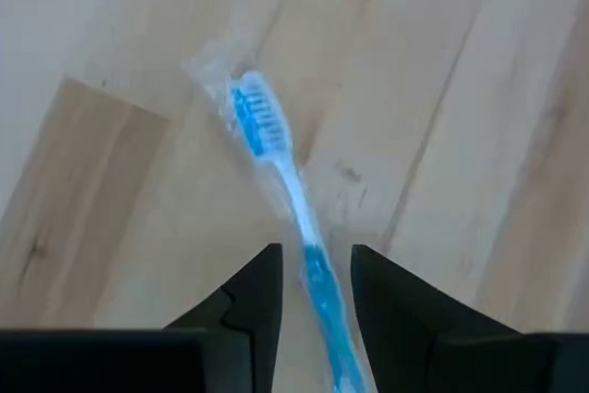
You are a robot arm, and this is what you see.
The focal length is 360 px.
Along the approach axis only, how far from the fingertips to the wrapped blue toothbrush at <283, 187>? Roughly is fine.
3 cm
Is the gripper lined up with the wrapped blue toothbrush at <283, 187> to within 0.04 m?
Yes
